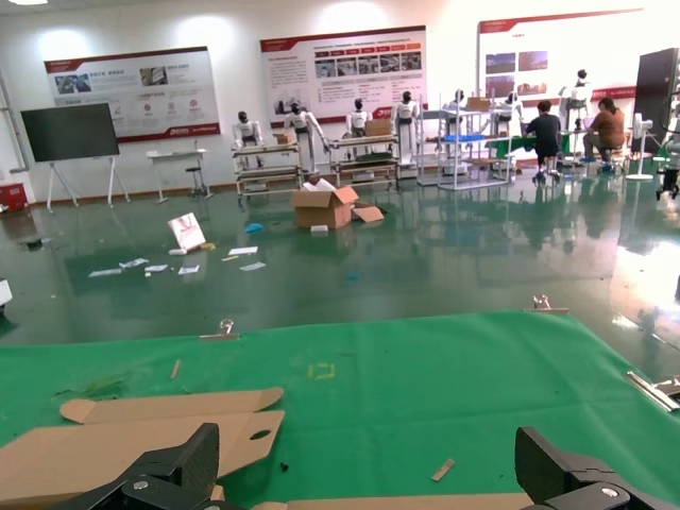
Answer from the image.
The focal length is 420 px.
Question: Calculate the distance from the surface at [276, 393] to the surface at [626, 32].
Answer: 7.65 m.

Question: Under 1 m from the camera, the surface at [276, 393]?
Answer: Yes.

Question: Would you say the surface at [371, 100] or the surface at [512, 292] is farther from the camera?
Answer: The surface at [371, 100].

Question: Depth to the surface at [626, 32], please.
Answer: 5.95 m.

Question: What's the range from the camera to the surface at [143, 207]?
Answer: 6.37 m.

Question: 4 m — is the surface at [33, 206] closer than that to the camera?
Answer: No.

Question: The surface at [520, 166]: more than 10 m from the lens or not?
Answer: No.

